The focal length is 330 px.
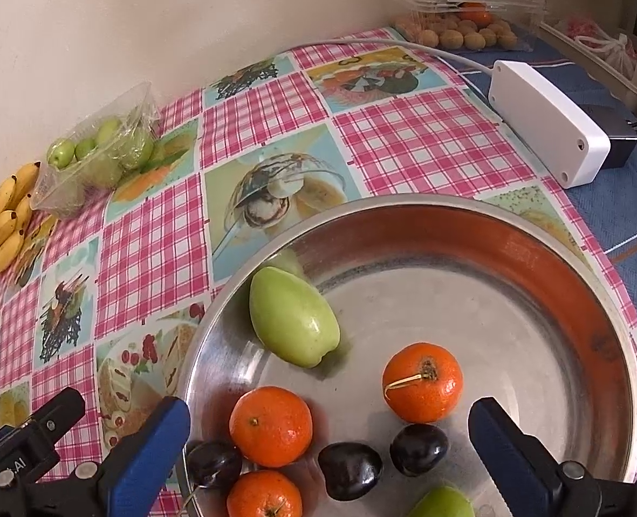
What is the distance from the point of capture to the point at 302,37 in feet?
1.189

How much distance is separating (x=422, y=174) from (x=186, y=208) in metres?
0.186

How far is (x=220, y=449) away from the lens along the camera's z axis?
125 mm

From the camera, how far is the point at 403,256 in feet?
0.594

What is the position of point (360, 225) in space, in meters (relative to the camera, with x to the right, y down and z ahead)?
(0.022, -0.018, 0.176)

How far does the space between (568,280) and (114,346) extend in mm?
297

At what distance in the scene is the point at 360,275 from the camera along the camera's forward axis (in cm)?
18.5

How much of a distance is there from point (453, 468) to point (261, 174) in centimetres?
23.6

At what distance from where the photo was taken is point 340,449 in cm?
12.6

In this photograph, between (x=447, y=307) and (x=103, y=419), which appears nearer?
(x=447, y=307)

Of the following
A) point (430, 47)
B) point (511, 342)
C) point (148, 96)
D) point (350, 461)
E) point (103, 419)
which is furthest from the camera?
point (148, 96)

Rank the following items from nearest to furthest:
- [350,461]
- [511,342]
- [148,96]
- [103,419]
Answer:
[350,461]
[511,342]
[103,419]
[148,96]

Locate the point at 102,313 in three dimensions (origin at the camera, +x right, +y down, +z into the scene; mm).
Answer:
(-182, 40, 233)

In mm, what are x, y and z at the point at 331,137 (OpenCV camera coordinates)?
(10, -98, 255)

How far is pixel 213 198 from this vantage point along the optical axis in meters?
0.255

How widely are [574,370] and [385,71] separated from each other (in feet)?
0.989

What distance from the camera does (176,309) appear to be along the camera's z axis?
0.693ft

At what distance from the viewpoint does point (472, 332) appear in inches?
6.15

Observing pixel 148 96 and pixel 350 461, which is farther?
pixel 148 96

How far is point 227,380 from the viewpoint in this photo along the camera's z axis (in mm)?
164

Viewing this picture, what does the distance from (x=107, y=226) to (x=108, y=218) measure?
1.1 centimetres

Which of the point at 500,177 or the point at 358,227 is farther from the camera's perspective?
the point at 500,177

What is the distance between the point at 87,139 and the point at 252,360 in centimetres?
39.7
